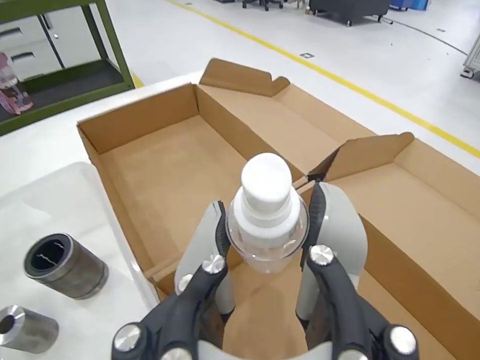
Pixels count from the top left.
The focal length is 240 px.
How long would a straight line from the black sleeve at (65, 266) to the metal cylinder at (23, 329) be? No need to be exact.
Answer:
0.07 meters
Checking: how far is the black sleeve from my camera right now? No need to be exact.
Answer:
0.23 meters
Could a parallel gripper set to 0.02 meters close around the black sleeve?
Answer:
No
